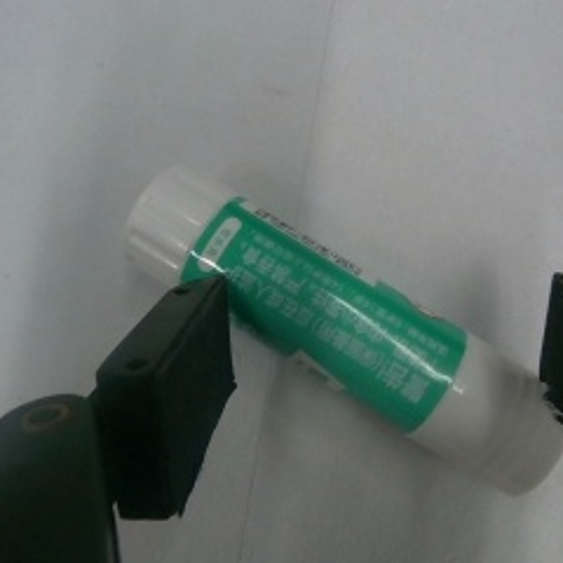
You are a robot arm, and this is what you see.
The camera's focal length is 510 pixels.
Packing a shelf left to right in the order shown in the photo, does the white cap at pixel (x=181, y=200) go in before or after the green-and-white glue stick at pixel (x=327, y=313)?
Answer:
before
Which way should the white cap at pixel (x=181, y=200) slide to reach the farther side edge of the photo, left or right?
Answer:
right
